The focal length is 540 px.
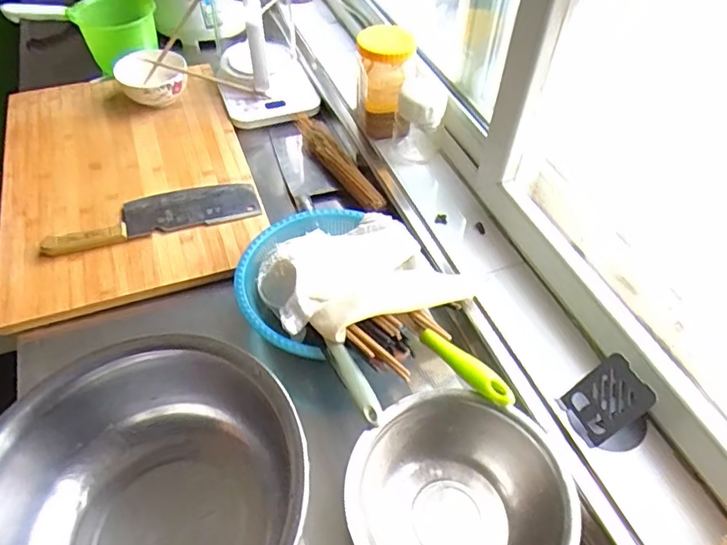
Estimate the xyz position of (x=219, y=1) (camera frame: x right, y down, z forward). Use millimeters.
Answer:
(-255, -477, 956)

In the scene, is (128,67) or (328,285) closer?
(328,285)

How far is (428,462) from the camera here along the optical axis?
1.964 ft

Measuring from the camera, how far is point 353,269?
658mm

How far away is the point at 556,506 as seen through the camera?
1.604ft

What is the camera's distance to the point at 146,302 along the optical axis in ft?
2.430

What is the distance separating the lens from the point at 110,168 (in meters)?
0.884

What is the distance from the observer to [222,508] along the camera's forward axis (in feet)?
1.494

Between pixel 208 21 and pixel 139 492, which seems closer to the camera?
pixel 139 492

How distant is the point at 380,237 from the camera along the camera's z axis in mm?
697

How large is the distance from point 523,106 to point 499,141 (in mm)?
59

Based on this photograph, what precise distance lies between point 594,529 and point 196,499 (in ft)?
1.304

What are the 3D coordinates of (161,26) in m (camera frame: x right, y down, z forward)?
(-0.409, -0.498, 1.098)

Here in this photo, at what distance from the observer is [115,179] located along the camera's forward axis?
0.873 meters

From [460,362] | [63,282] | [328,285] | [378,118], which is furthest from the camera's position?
[378,118]

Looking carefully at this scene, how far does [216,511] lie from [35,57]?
4.913ft

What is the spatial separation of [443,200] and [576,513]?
54.8 cm

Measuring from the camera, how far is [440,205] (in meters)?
0.917

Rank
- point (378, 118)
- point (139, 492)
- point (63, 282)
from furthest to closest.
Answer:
1. point (378, 118)
2. point (63, 282)
3. point (139, 492)

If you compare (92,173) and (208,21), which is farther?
(208,21)

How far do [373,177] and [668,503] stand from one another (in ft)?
2.108

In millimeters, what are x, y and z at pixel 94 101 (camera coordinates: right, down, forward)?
(-519, -330, 1045)

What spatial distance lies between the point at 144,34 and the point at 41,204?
443mm
